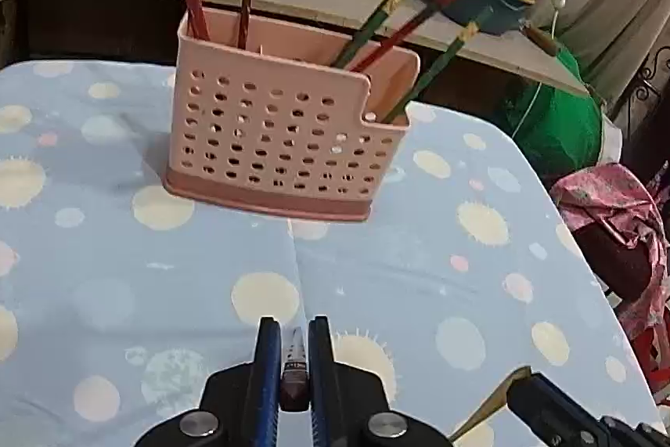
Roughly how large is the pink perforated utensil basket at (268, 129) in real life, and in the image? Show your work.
Actual size ≈ 17.7 cm
Edges: (174, 99), (401, 139)
Size in pixels = √((401 − 174)² + (139 − 99)²) = 230 px
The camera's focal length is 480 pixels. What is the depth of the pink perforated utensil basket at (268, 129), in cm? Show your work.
Depth = focal length × actual size ÷ size in pixels = 480 × 17.7 ÷ 230 = 36.9 cm
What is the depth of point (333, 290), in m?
0.37
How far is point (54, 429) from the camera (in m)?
0.24
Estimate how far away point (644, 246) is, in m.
1.04
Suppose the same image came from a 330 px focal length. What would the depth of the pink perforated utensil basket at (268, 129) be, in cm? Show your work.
Depth = focal length × actual size ÷ size in pixels = 330 × 17.7 ÷ 230 = 25.4 cm
